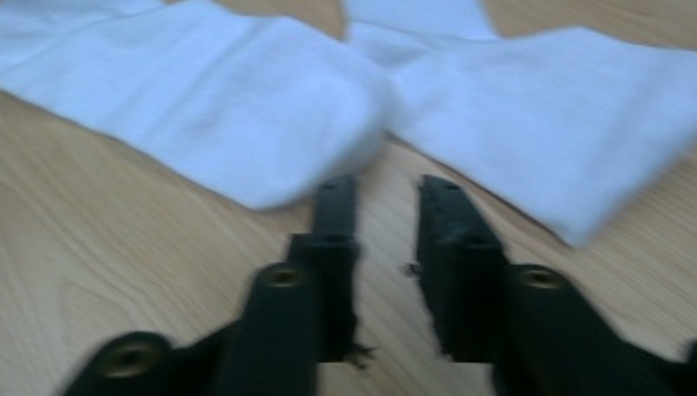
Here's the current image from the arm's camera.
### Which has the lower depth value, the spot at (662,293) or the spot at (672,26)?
the spot at (662,293)

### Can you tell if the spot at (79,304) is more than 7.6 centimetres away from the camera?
yes

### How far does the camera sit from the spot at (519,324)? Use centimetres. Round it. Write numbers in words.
six centimetres

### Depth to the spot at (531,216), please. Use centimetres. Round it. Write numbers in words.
sixteen centimetres

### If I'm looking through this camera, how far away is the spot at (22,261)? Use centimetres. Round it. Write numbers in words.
fifteen centimetres

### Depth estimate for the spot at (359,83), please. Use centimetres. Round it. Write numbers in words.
eighteen centimetres

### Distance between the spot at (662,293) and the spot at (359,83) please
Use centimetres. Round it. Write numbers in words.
fourteen centimetres

